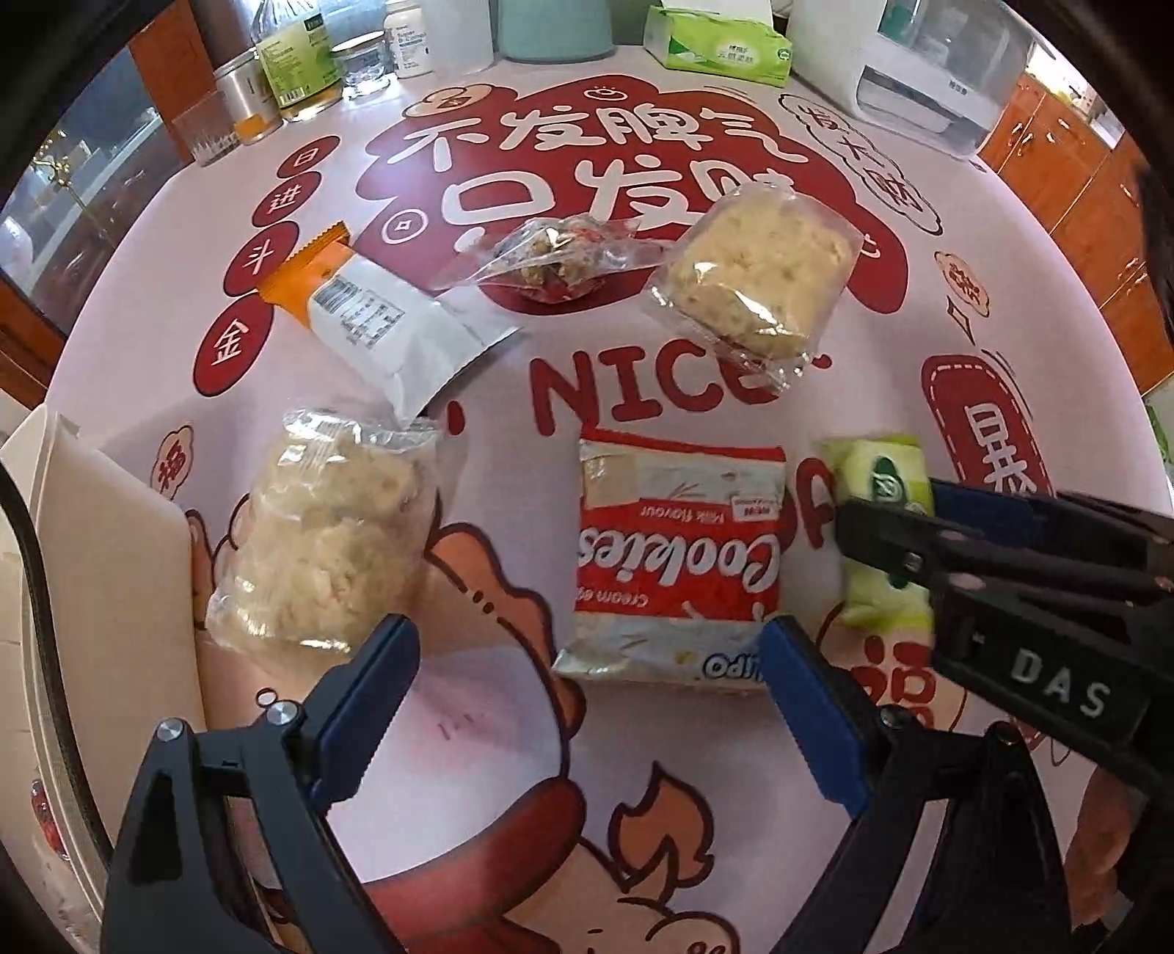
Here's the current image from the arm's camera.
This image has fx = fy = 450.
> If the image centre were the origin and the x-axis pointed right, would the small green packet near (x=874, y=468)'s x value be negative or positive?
positive
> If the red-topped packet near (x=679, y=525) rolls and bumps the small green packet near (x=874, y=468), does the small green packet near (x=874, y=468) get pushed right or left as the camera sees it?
right
